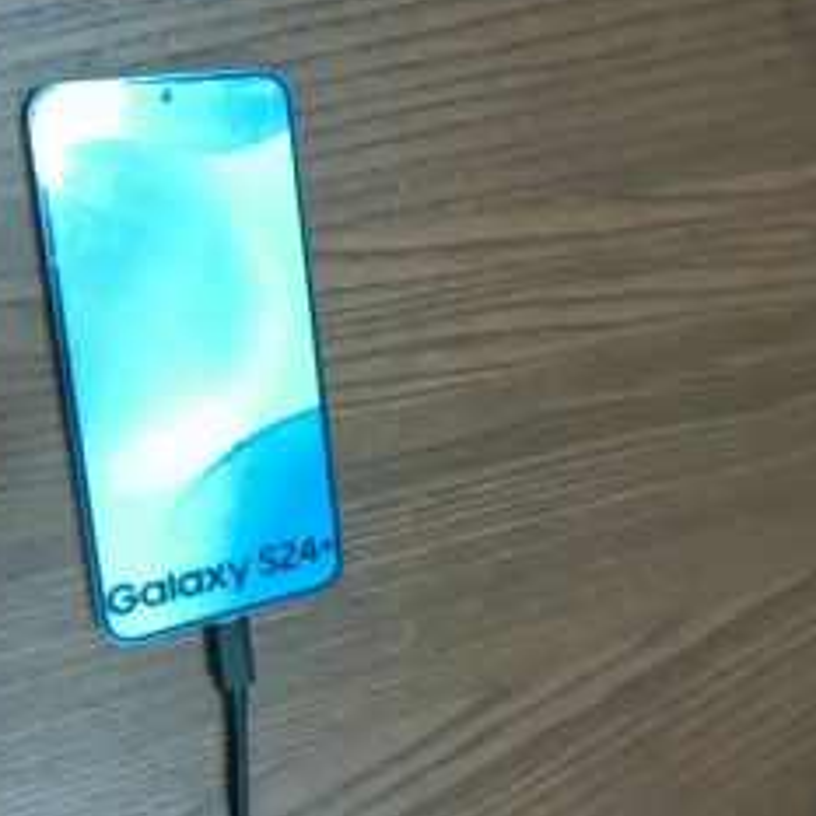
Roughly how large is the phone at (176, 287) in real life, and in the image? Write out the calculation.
True span ≈ 15.6 cm
Opposite edges: (153, 79), (213, 618)
Apparent span = √((213 - 153)² + (618 - 79)²) = 542 px
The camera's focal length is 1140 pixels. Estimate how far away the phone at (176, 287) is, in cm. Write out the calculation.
Distance = focal length · true span / apparent span = 1140 · 15.6 / 542 = 32.8 cm
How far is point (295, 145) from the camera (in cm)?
34.3
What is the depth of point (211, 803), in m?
0.348
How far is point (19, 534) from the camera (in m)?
0.315
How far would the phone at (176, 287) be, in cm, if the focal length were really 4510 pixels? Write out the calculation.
Distance = focal length · true span / apparent span = 4510 · 15.6 / 542 = 129.8 cm
